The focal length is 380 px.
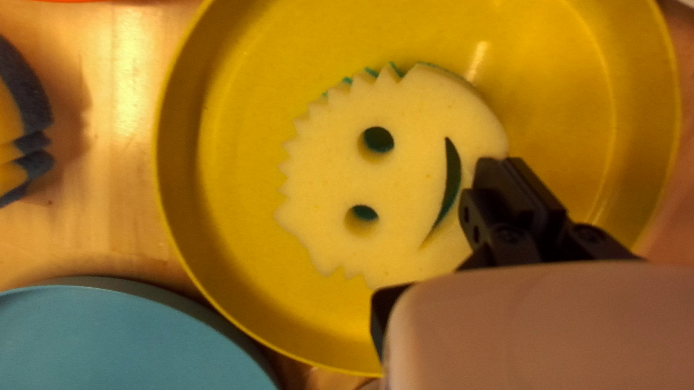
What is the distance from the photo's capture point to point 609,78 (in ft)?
0.607

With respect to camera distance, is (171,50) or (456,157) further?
(171,50)

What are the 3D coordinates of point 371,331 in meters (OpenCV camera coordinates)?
(0.007, 0.036, 0.101)

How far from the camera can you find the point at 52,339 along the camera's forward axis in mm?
258

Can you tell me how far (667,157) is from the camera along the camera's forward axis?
18.1 centimetres

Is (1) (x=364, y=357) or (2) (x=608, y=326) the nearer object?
(2) (x=608, y=326)

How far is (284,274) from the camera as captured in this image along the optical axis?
0.768 feet

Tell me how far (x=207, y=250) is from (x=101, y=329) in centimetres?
10.9

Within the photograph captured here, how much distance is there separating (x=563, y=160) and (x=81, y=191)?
0.874 ft

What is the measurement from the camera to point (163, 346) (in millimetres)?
259

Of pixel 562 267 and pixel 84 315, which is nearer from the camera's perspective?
pixel 562 267

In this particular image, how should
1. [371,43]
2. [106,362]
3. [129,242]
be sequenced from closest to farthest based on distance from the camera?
[371,43], [129,242], [106,362]

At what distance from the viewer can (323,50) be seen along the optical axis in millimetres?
183

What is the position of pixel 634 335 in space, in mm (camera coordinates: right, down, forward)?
(49, 24, 64)

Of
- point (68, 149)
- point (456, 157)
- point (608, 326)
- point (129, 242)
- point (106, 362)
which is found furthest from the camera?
point (106, 362)

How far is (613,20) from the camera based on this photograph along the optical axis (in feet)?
0.558

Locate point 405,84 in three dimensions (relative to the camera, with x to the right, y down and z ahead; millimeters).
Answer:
(25, -43, 152)

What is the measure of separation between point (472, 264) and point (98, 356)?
0.901 ft

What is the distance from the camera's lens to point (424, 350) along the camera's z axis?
66 millimetres

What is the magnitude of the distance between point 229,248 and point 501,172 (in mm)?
157

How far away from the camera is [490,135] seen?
0.501ft

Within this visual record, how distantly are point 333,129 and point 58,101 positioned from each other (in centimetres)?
14.9

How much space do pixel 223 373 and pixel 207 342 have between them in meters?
0.029
